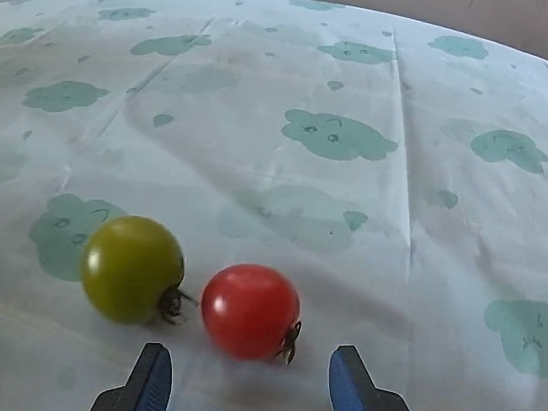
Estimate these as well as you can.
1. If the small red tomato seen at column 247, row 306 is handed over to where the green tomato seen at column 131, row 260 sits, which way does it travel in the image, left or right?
left
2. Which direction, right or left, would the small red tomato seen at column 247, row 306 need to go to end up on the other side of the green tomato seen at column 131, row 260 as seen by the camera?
left
